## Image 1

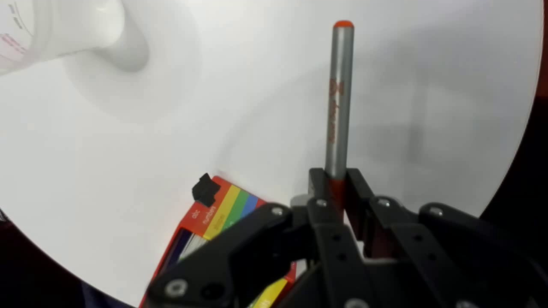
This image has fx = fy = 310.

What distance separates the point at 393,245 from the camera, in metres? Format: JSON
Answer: {"value_m": 0.100}
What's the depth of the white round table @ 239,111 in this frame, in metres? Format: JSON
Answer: {"value_m": 0.306}
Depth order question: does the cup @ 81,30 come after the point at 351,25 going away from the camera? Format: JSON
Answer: {"value": true}
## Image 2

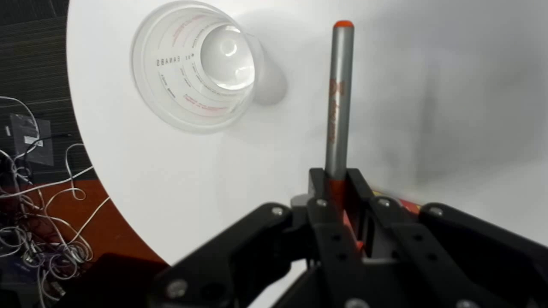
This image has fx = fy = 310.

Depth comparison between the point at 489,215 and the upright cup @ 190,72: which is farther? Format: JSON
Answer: {"value": "point at 489,215"}
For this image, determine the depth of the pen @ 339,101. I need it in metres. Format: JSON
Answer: {"value_m": 0.156}
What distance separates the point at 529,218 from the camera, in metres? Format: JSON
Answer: {"value_m": 0.349}
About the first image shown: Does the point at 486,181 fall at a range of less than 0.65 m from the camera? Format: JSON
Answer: {"value": true}
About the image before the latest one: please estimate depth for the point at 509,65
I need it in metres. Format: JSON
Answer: {"value_m": 0.271}
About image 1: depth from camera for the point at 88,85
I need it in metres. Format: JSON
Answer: {"value_m": 0.318}
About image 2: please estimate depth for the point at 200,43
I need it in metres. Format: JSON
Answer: {"value_m": 0.309}
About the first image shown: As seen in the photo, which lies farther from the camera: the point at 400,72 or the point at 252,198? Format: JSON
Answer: {"value": "point at 252,198"}
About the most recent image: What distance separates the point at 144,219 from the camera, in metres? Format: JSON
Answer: {"value_m": 0.424}
